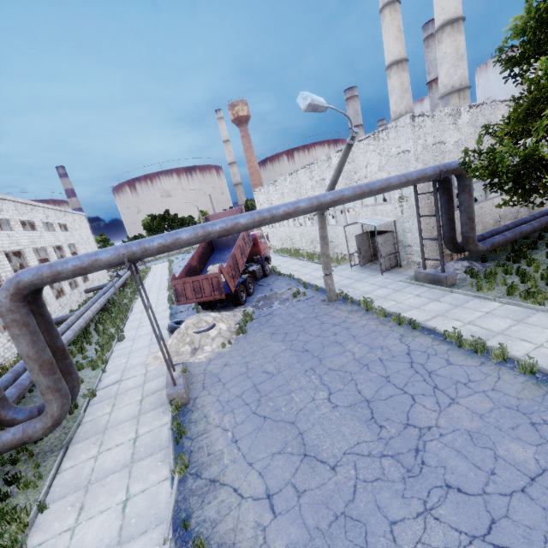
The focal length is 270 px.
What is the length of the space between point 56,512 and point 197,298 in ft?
31.1

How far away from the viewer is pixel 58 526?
589 cm

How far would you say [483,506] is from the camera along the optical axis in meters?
4.44

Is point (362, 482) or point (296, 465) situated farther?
point (296, 465)

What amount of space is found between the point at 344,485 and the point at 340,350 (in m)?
4.75

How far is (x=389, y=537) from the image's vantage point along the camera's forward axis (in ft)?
14.3

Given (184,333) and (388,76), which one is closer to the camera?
(184,333)

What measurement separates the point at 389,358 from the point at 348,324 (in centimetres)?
289

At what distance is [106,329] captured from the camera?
1841 cm

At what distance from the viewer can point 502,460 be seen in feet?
16.5

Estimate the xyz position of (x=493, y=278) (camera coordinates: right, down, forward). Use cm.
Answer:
(934, 20, 1165)

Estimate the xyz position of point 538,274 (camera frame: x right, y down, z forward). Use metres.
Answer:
(11.18, 0.02, 11.59)

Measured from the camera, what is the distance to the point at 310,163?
73.3 feet

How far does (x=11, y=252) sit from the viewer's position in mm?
22688

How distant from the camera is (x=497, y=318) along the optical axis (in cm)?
923

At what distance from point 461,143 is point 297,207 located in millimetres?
11507

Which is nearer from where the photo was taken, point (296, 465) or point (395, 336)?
point (296, 465)

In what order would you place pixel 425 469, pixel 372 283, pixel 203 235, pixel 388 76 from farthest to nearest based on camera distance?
pixel 388 76, pixel 372 283, pixel 203 235, pixel 425 469

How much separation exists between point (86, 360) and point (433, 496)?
16.2 meters

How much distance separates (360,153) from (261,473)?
55.6 ft

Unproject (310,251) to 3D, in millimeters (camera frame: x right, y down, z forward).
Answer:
(3605, -2248, 27141)

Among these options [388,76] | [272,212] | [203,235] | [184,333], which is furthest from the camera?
[388,76]

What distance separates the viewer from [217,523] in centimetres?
516
